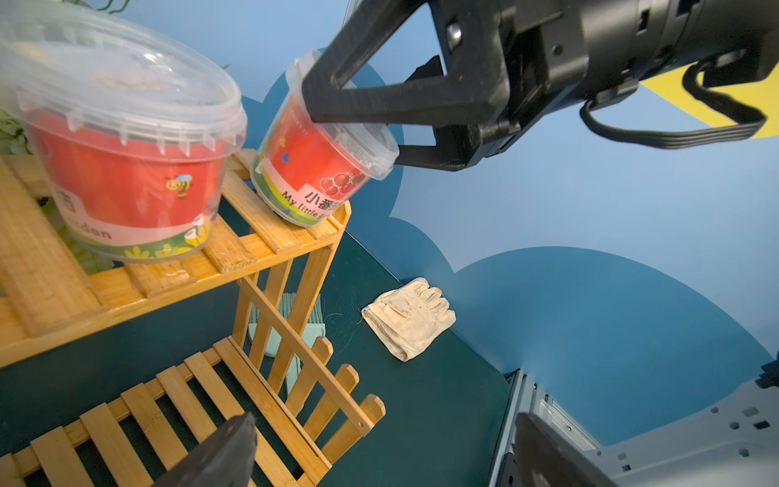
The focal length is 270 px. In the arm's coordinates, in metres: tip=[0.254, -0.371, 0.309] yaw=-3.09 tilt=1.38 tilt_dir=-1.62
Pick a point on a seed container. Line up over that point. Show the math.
Seed container: pixel (312, 168)
Going straight down, the gripper lands: below the image
Offset right in the image ≈ -0.053 m
Offset up in the image ≈ 0.095 m
Image right, in the arm's axes = (cos(yaw), sin(yaw)) = (cos(-3.09), sin(-3.09)) = (-0.999, -0.052)
Image up, in the arm's axes = (-sin(yaw), cos(yaw)) = (0.052, -0.999)
Move = offset right · image right + offset up · image up = -0.053 · (-0.999, -0.052) + 0.095 · (0.052, -0.999) = (0.058, -0.092) m
Target = tip + move = (0.254, -0.371) + (0.058, -0.092) = (0.312, -0.463) m
Length of the move = √(0.058² + (-0.092)²) = 0.109 m
Already lined up (within 0.02 m)? 0.109 ≥ 0.02, so no
